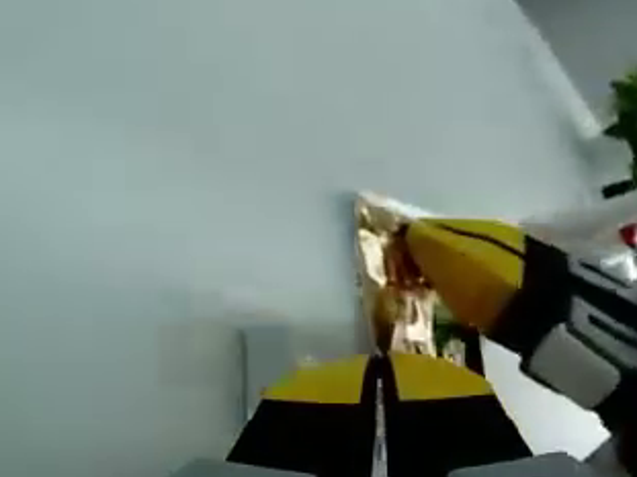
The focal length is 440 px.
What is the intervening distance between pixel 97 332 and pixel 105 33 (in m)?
0.132

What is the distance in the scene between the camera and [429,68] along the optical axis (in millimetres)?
404

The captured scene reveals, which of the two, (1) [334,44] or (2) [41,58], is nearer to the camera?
(2) [41,58]

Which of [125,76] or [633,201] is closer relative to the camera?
[125,76]

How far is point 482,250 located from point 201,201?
0.390 ft

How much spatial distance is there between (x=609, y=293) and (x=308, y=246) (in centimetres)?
14.6

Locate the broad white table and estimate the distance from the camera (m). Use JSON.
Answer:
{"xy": [33, 76], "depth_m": 0.142}

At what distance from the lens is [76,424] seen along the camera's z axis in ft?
0.405

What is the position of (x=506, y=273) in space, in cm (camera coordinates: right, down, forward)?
(6.5, 1.4, 14.2)

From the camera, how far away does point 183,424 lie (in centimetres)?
15.1

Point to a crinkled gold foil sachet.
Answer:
(392, 277)

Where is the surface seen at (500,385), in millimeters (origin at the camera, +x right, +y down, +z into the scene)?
(141, 123, 314)

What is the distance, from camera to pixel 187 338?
16.4 centimetres

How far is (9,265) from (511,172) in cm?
49.4

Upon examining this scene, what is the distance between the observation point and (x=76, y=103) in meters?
0.155

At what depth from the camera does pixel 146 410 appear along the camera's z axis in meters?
0.143

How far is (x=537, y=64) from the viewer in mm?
912

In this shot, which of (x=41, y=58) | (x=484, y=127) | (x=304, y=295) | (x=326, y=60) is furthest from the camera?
(x=484, y=127)

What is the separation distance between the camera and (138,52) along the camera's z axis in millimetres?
181
